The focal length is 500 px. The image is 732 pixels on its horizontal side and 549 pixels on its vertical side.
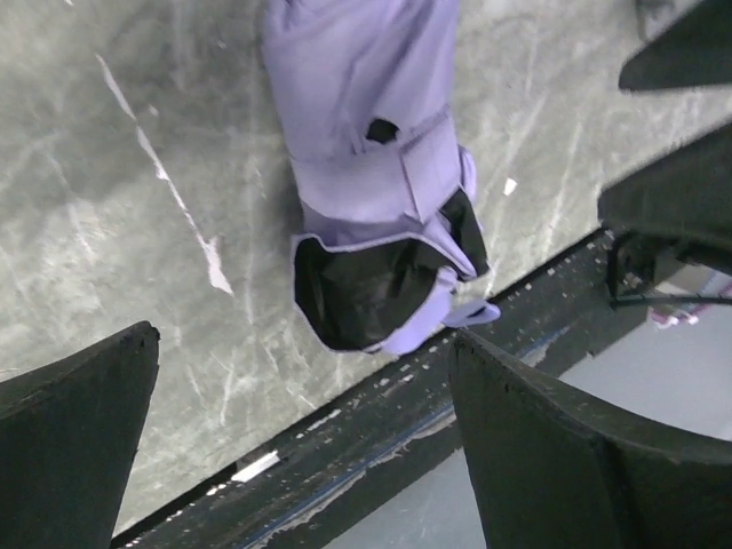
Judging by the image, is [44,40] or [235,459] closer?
[44,40]

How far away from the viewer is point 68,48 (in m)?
0.161

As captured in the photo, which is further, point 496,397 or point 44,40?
point 44,40

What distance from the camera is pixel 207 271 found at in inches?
8.80

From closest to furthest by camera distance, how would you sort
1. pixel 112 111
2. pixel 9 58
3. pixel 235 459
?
pixel 9 58 → pixel 112 111 → pixel 235 459

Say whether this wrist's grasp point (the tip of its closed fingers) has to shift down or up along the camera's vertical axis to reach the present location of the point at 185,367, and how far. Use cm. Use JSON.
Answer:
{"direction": "down", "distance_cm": 2.8}

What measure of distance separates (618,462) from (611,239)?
346 mm

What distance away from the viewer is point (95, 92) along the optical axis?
0.559ft

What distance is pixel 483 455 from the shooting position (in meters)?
0.121

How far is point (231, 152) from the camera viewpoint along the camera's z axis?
8.10 inches

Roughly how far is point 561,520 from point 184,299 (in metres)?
0.185

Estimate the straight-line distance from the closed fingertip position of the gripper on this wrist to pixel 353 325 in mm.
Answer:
75

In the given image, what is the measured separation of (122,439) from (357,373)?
196mm

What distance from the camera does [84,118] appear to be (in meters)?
0.172

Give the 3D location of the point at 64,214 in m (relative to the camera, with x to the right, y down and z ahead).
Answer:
(-0.117, -0.023, 0.182)

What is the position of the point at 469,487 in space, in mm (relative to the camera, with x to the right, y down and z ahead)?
(89, 185, 434)

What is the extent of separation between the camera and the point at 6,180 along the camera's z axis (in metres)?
0.167

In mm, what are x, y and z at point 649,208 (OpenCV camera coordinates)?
(82, -19, 150)

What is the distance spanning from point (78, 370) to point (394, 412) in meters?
0.264

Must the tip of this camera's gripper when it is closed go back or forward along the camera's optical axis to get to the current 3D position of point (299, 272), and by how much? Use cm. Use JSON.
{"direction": "forward", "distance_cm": 6.1}

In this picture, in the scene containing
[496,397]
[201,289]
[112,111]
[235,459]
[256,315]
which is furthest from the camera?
[235,459]

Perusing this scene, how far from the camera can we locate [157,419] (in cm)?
24.4

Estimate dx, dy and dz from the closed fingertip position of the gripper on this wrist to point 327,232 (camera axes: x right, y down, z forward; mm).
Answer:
(4, -35, 48)

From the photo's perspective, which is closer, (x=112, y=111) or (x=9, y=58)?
(x=9, y=58)

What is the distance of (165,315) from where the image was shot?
0.728ft

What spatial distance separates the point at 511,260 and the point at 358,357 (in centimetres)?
12.1

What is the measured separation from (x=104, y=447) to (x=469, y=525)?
1.440 feet
